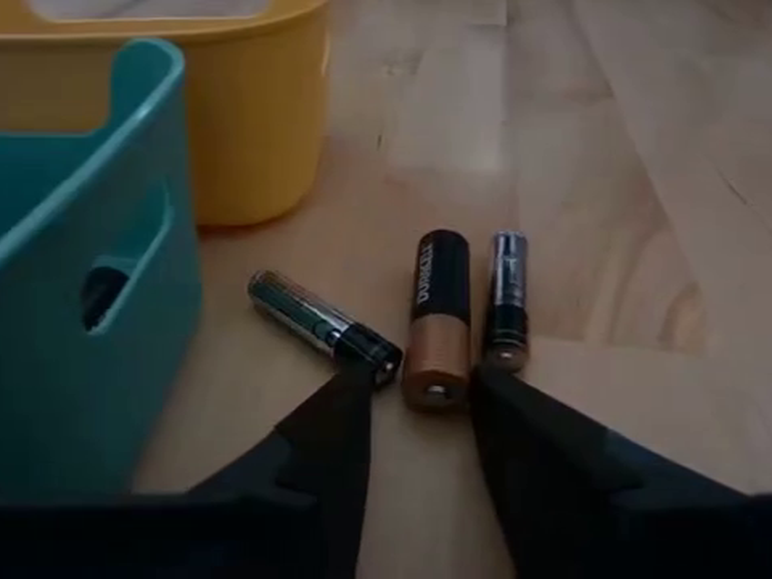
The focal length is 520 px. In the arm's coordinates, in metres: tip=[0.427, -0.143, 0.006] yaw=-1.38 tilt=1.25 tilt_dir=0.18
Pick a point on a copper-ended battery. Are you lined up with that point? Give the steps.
Copper-ended battery: pixel (438, 314)
Where the gripper would land if it went straight down: (420, 385)
Offset right in the picture ≈ 0.005 m
Offset up in the picture ≈ 0.014 m
Picture right, in the arm's axes = (cos(yaw), sin(yaw)) = (cos(-1.38), sin(-1.38)) = (0.190, -0.982)
Picture up, in the arm's axes = (-sin(yaw), cos(yaw)) = (0.982, 0.190)
Move = offset right · picture right + offset up · picture up = 0.005 · (0.190, -0.982) + 0.014 · (0.982, 0.190) = (0.015, -0.002) m
Goal = tip + move = (0.427, -0.143) + (0.015, -0.002) = (0.442, -0.145) m
Length of the move = √(0.015² + (-0.002)²) = 0.015 m
Lined up (within 0.02 m)? 0.015 < 0.02, so yes
